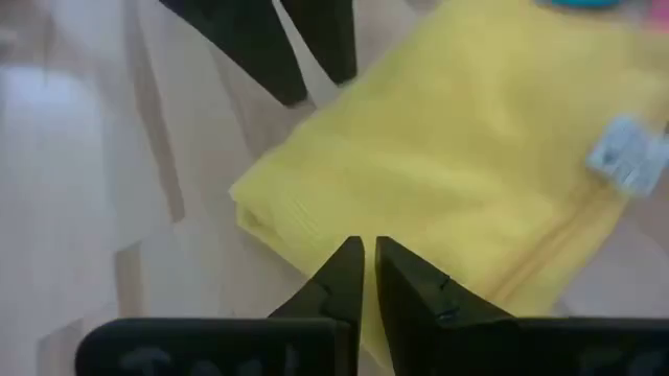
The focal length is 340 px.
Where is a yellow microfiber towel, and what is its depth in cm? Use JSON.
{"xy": [435, 162], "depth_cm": 15.0}
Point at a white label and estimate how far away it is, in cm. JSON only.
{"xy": [628, 157], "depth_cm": 13.8}
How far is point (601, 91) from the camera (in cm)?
15.4
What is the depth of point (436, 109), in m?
0.162
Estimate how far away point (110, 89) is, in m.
0.240
